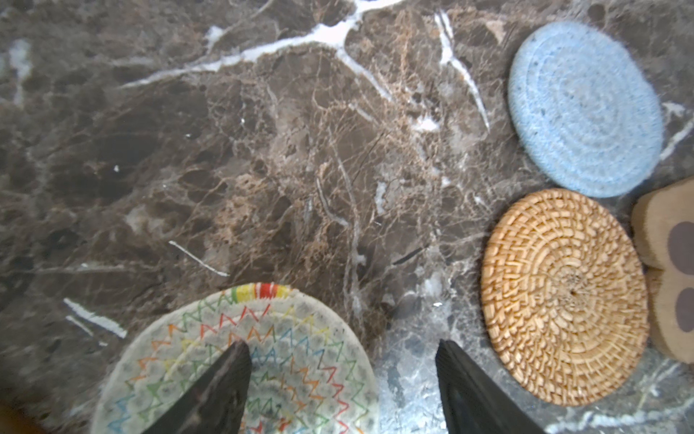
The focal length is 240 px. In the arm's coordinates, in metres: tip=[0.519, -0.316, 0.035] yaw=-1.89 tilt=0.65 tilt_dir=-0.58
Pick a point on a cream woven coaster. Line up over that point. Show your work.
Cream woven coaster: at (300, 330)
Where the gripper would land: (336, 347)
Error right in the picture ≈ -0.016 m
Error up in the picture ≈ 0.007 m
Picture right, in the arm's axes = (cos(yaw), sin(yaw)) = (cos(-1.89), sin(-1.89)) = (-0.314, -0.949)
Picture up, in the arm's axes = (-sin(yaw), cos(yaw)) = (0.949, -0.314)
Move = error right × picture right + error up × picture up = -0.016 × (-0.314, -0.949) + 0.007 × (0.949, -0.314) = (0.012, 0.013) m
New position = tip + move = (0.519, -0.316) + (0.012, 0.013) = (0.531, -0.303) m
Length of the move = √(0.012² + 0.013²) = 0.018 m
Lined up before moving (within 0.02 m)? 0.018 < 0.02, so yes
